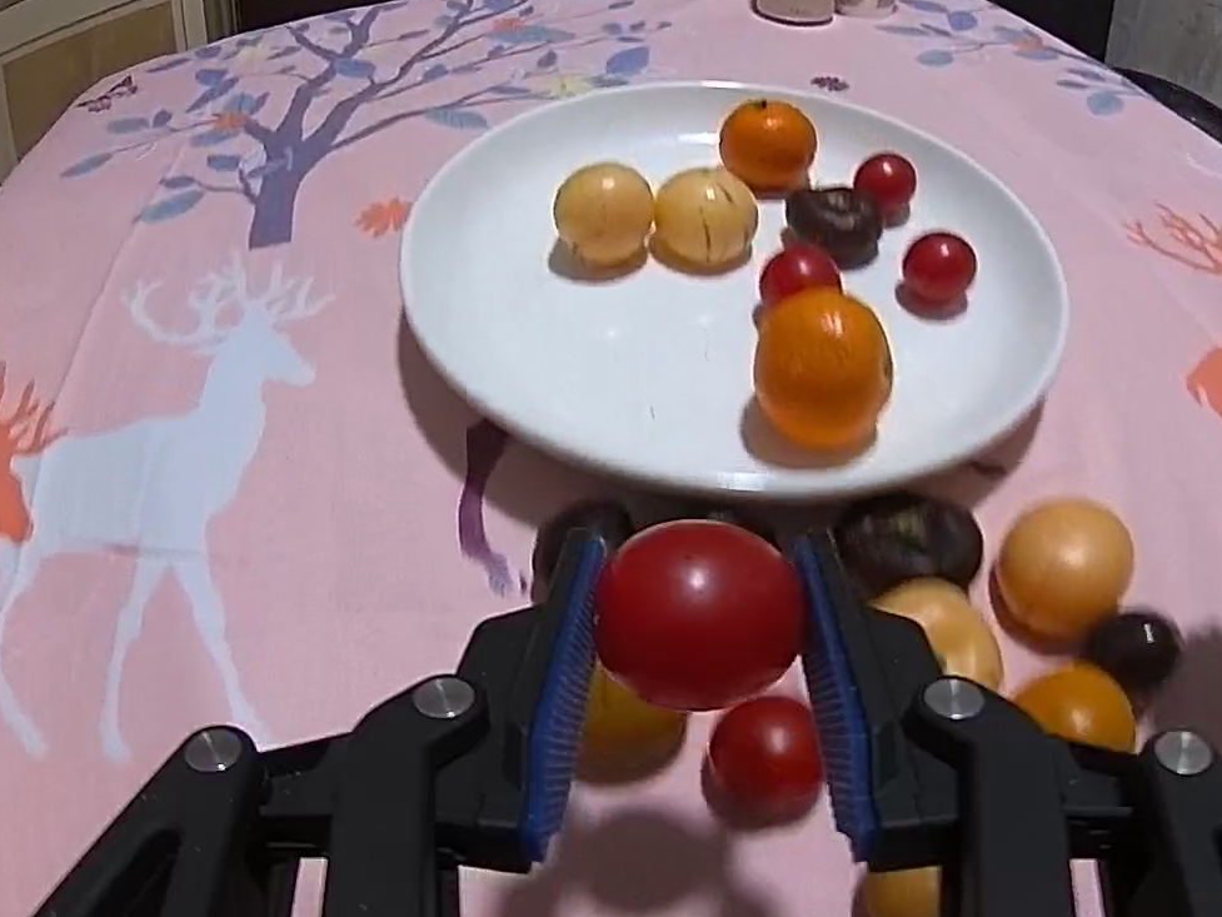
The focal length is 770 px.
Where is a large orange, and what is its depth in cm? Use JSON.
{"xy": [823, 367], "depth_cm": 21.7}
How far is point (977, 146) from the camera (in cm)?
43.1
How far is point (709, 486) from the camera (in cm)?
19.8
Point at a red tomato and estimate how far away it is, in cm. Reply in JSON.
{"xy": [697, 631], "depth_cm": 10.0}
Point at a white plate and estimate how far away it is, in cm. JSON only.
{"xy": [580, 367], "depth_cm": 26.8}
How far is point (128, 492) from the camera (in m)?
0.214
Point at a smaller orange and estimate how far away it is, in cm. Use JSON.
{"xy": [769, 143], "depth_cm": 33.8}
